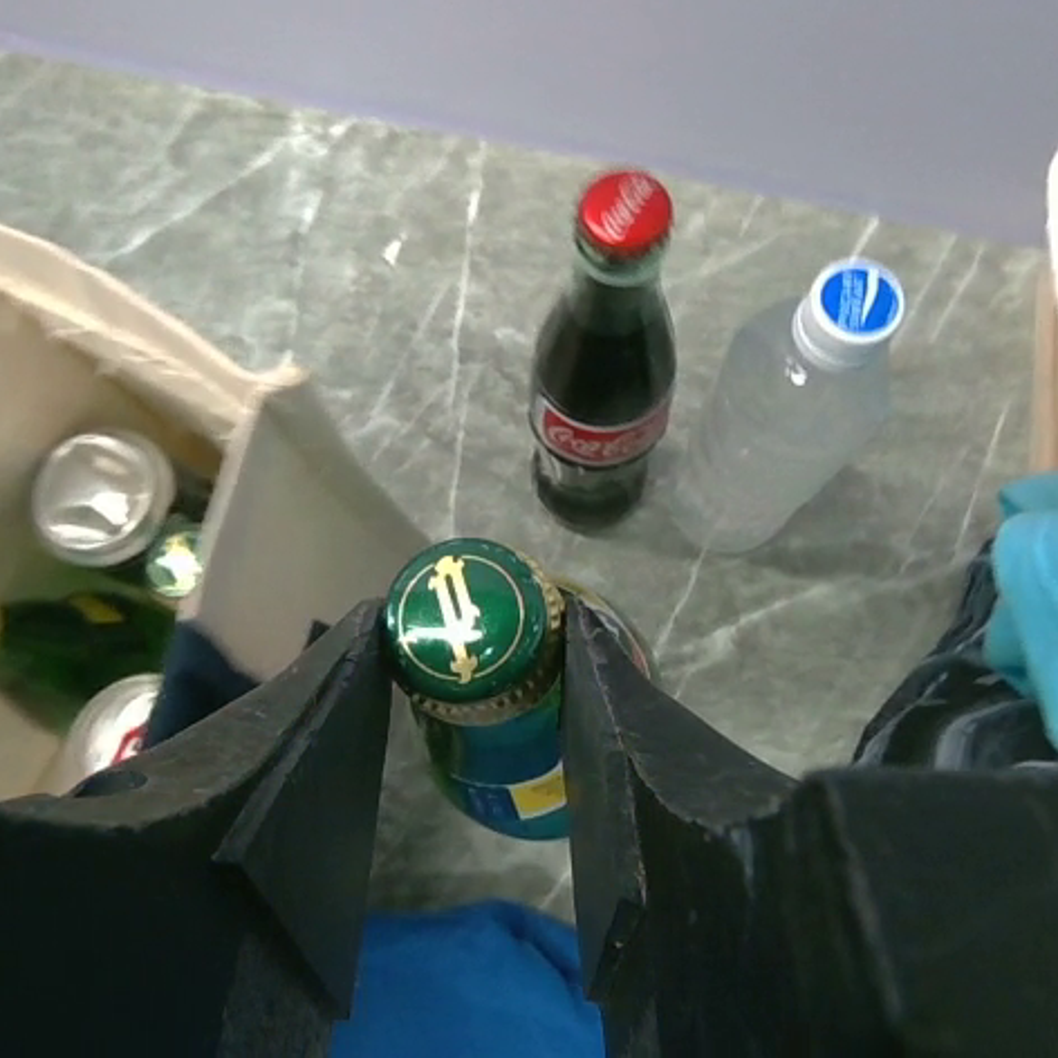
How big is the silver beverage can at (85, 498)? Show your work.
Real size ≈ 5.6 cm
Edge pixels: (32, 498), (175, 498)
Apparent size = 175 - 32 = 143 px
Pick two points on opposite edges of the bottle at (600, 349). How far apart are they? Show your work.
Real size ≈ 5.0 cm
Edge pixels: (537, 344), (676, 356)
Apparent size = sqrt((676 - 537)^2 + (356 - 344)^2) = 140 px
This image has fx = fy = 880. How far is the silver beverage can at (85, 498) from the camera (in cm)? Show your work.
Distance = focal length * real size / apparent size = 880 * 5.6 / 143 = 34.5 cm
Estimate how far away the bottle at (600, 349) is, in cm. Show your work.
Distance = focal length * real size / apparent size = 880 * 5.0 / 140 = 31.4 cm
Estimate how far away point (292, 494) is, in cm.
25.1
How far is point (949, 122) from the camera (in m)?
0.449
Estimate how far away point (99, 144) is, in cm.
55.9
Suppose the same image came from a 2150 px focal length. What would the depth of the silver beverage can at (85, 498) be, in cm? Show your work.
Distance = focal length * real size / apparent size = 2150 * 5.6 / 143 = 84.2 cm
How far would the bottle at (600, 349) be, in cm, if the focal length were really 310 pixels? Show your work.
Distance = focal length * real size / apparent size = 310 * 5.0 / 140 = 11.1 cm
